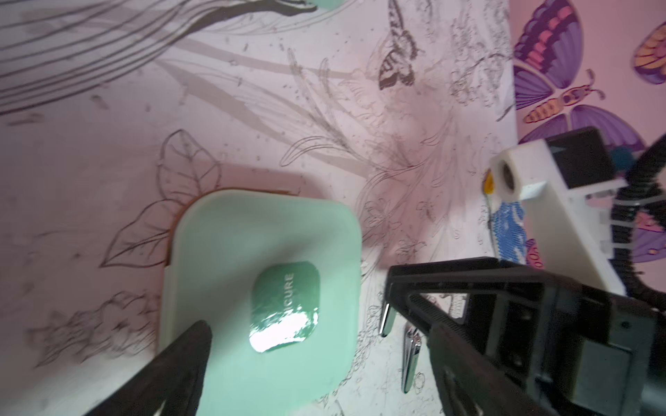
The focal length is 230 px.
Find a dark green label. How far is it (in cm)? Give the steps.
Position in the image: (284, 306)
Edge pixels: (283, 346), (287, 263)
Size in the image = √((287 − 283)² + (346 − 263)²) = 83 px
True size ≈ 4.1 cm
Depth = focal length × true size / size in the image = 230 × 4.1 / 83 = 11.4 cm
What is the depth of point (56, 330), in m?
0.090
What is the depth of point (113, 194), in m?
0.100
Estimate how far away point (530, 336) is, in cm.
11.3
